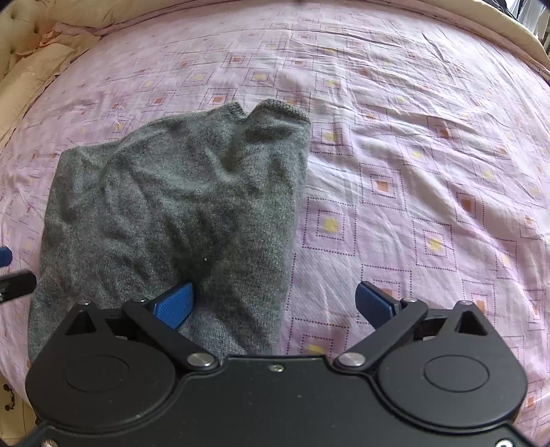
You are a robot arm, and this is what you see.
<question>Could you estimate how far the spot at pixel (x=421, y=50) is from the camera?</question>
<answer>about 27.6 cm</answer>
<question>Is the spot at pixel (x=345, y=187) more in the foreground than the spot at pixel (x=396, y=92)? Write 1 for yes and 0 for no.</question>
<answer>1</answer>
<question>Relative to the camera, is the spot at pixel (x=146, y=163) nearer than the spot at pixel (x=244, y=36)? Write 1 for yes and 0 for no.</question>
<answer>1</answer>
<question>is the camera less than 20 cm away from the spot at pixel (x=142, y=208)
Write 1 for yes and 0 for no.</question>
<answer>1</answer>
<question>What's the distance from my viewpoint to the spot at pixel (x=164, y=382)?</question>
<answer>about 4.5 cm</answer>
